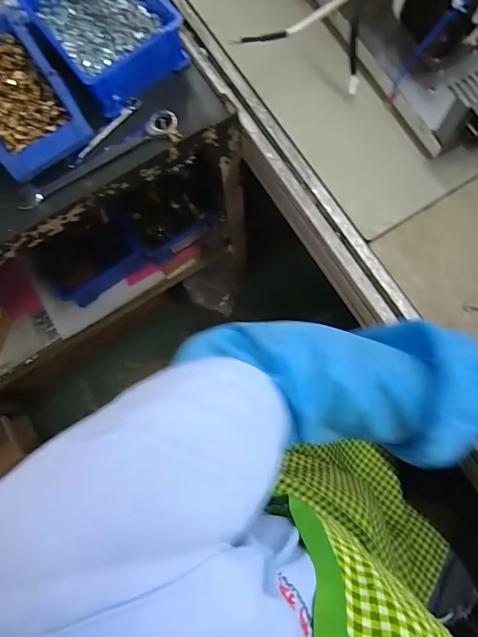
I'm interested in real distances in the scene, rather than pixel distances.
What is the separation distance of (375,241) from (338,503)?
0.310 meters

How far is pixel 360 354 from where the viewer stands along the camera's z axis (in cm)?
30.0

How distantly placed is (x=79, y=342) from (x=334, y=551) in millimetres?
814

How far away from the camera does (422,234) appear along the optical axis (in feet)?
1.547

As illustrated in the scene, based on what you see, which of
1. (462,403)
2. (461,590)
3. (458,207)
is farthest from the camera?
(461,590)

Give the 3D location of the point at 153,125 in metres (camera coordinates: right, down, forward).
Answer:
(-0.112, -0.254, 0.505)

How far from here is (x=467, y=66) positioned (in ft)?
1.681

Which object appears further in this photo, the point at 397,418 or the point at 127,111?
the point at 127,111

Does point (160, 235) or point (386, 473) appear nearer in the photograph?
point (386, 473)

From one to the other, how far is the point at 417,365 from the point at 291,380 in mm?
95

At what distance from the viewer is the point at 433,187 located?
19.31 inches

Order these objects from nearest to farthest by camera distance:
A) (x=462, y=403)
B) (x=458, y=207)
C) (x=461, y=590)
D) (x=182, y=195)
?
(x=462, y=403) < (x=458, y=207) < (x=461, y=590) < (x=182, y=195)

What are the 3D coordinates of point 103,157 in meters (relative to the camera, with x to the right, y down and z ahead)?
(-0.184, -0.218, 0.521)

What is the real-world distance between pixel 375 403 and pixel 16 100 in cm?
54.6

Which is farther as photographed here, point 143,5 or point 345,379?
point 143,5

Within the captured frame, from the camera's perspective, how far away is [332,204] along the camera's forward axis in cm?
49.3

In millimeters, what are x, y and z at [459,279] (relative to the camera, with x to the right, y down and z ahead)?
(265, -47, 460)

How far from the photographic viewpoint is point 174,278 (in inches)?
35.49

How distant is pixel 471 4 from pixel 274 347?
45.2cm

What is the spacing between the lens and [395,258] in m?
0.471

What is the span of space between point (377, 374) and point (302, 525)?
120 millimetres

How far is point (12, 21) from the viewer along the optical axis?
1.530 ft

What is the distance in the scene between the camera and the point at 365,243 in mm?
476
